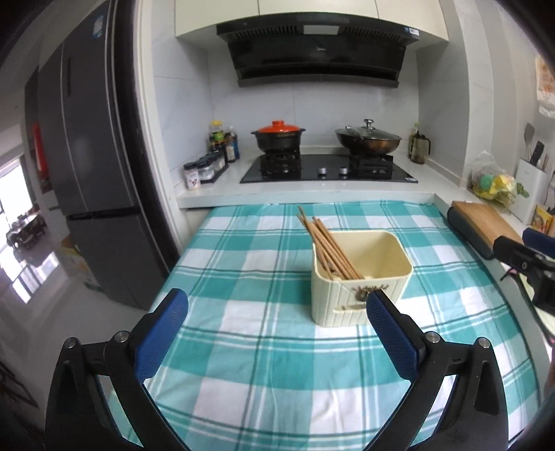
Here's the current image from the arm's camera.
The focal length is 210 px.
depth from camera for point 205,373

approximately 281mm

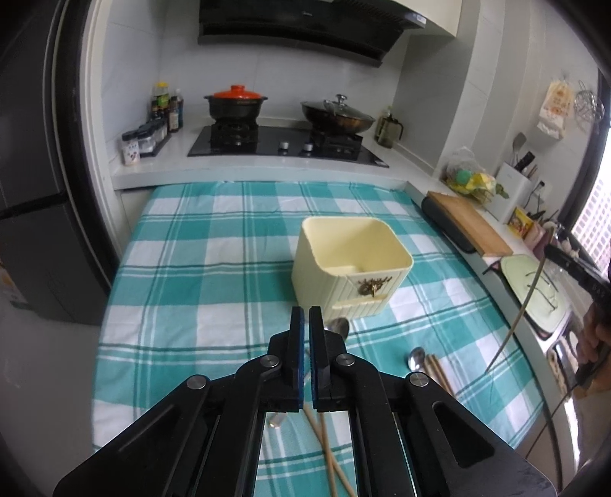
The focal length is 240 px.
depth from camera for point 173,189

approximately 579mm

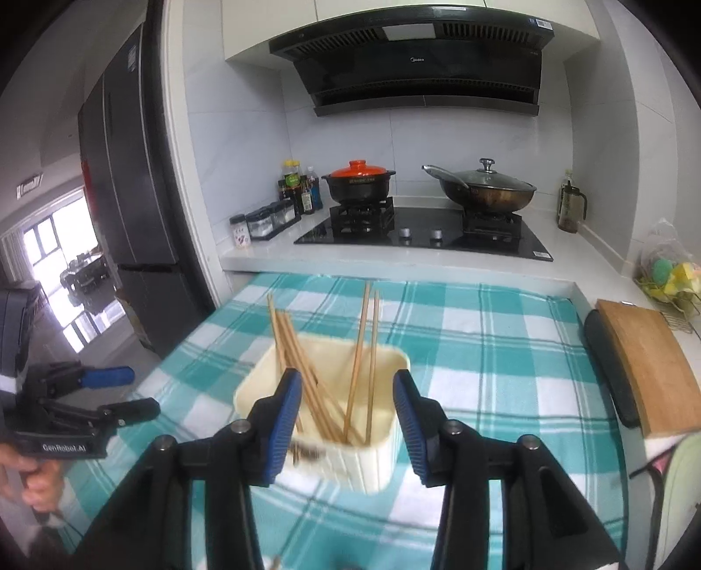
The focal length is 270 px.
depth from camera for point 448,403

approximately 341mm

